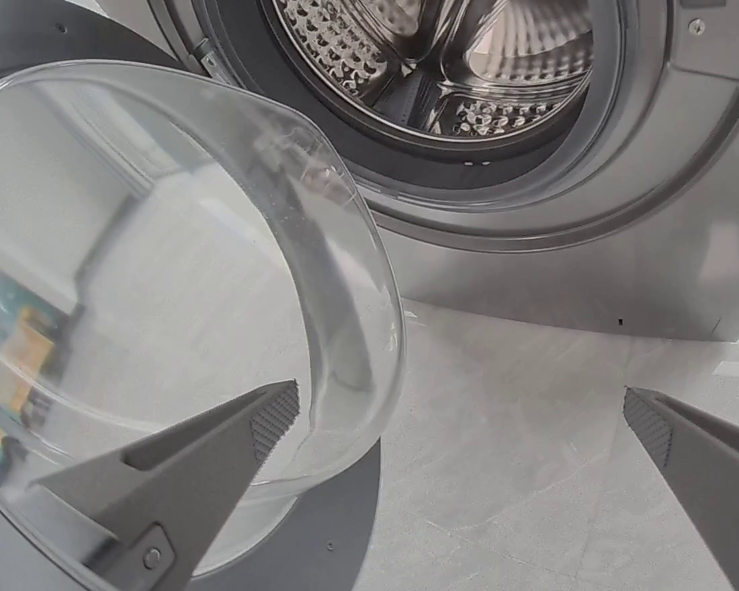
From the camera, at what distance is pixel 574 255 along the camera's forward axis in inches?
10.97

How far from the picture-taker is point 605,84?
12.9 cm

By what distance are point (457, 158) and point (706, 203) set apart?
0.728 ft

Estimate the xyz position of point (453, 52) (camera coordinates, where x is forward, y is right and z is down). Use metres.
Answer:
(0.419, 0.110, -0.353)

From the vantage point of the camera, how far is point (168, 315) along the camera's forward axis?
1.35 meters

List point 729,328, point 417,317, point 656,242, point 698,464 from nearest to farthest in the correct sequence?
1. point 698,464
2. point 656,242
3. point 729,328
4. point 417,317

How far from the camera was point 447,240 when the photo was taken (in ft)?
1.21

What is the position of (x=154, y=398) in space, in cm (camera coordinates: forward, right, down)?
(112.4, -71.8, 36.2)

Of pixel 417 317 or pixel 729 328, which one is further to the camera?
pixel 417 317

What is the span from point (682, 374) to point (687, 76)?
0.42 m

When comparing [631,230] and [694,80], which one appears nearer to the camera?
[694,80]

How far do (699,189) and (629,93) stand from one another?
87mm

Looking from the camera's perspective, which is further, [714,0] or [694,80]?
[694,80]

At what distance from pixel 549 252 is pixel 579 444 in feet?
0.94

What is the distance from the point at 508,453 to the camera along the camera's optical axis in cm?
45.5

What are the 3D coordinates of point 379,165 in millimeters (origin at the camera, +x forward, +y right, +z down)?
(327, 7, -126)

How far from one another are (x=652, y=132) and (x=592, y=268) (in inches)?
6.79

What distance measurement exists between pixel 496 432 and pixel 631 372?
0.21 meters

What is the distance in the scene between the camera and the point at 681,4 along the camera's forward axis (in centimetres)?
7.2

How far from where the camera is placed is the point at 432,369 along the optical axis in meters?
0.59

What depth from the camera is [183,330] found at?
1.21 m

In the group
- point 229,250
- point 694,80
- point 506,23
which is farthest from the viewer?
point 229,250

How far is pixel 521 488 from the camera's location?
0.42 m
